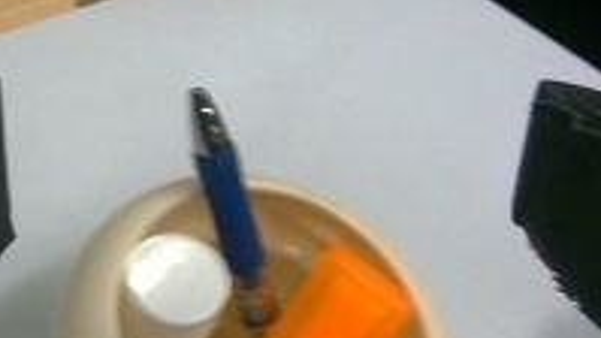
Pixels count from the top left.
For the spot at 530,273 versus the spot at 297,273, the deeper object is the spot at 530,273.
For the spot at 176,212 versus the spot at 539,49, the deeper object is the spot at 539,49.
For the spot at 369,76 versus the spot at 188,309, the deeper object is the spot at 369,76.
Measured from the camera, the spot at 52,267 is 26 cm away.
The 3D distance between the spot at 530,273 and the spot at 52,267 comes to 23 cm.
